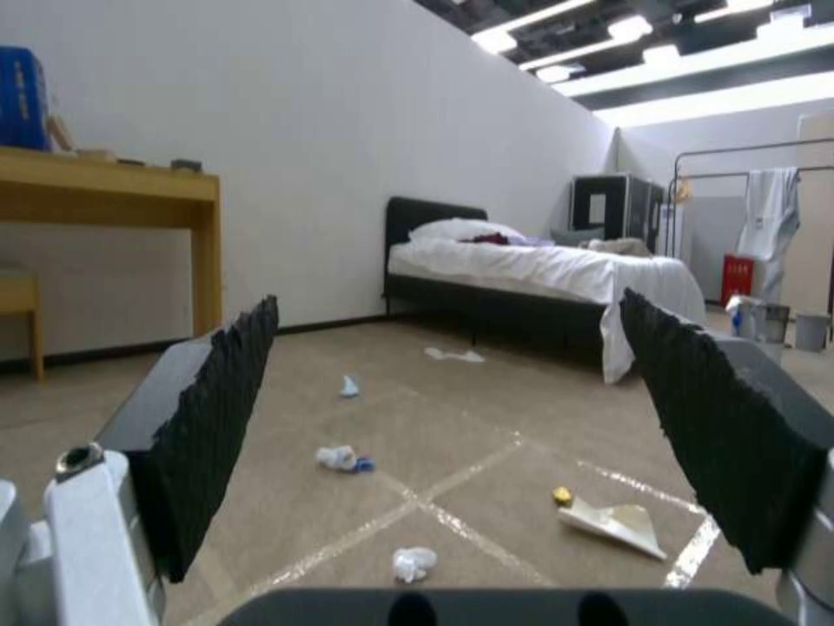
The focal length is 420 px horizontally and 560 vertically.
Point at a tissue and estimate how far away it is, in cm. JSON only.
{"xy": [413, 562], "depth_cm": 95.3}
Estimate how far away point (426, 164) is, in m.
3.960
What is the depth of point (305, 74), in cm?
303.8
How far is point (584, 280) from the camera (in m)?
2.454
